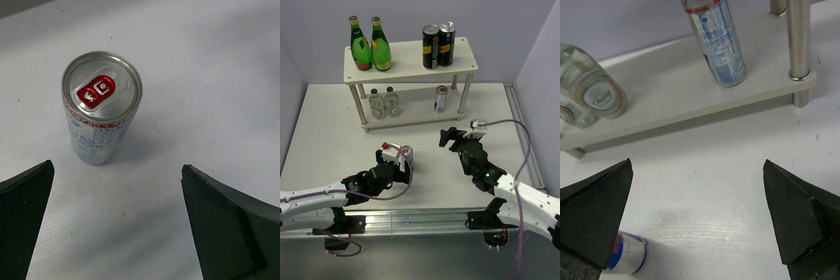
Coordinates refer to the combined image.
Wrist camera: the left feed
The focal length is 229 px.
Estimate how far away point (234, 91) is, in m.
0.324
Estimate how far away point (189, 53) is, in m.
0.329
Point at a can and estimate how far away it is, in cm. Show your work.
Pixel: (101, 110)
Edges: (66, 115), (141, 98)
Apparent size = sqrt((141 - 66)^2 + (115 - 98)^2) = 77 px
Real size ≈ 5.0 cm
Distance from the camera = focal length * real size / apparent size = 229 * 5.0 / 77 = 14.9 cm
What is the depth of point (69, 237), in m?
0.236
